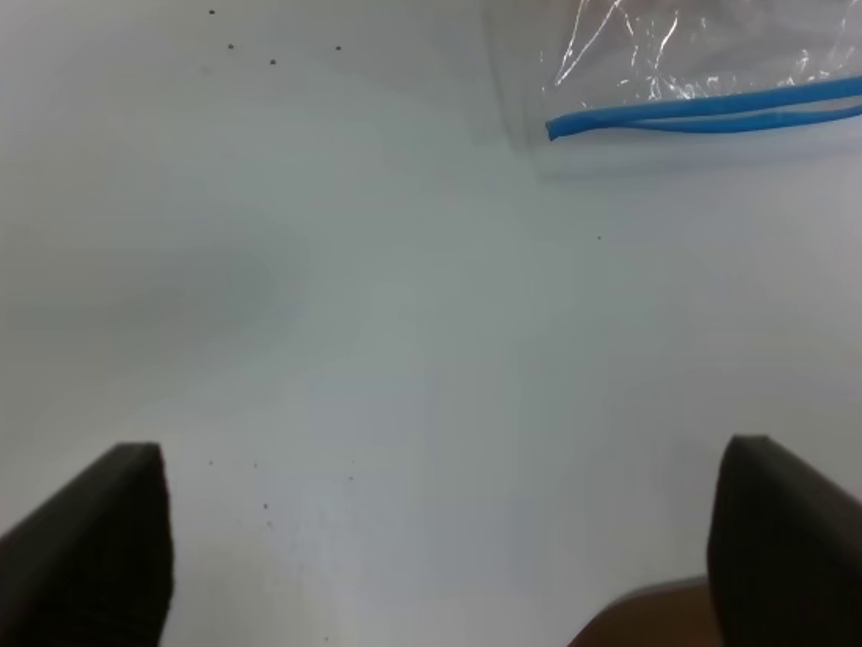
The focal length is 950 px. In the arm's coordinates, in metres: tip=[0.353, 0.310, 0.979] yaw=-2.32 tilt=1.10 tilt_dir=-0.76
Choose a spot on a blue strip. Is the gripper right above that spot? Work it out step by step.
Blue strip: pixel (638, 115)
Going straight down, the gripper lands: below the image
Gap right in the image ≈ 0.107 m
Gap up in the image ≈ 0.288 m
Image right, in the arm's axes = (cos(yaw), sin(yaw)) = (cos(-2.32), sin(-2.32)) = (-0.681, -0.732)
Image up, in the arm's axes = (-sin(yaw), cos(yaw)) = (0.732, -0.681)
Move = gap right × image right + gap up × image up = 0.107 × (-0.681, -0.732) + 0.288 × (0.732, -0.681) = (0.138, -0.274) m
New position = tip + move = (0.353, 0.310) + (0.138, -0.274) = (0.491, 0.036) m
Distance to move = √(0.138² + (-0.274)²) = 0.307 m
Lined up (within 0.02 m)? 0.307 ≥ 0.02, so no
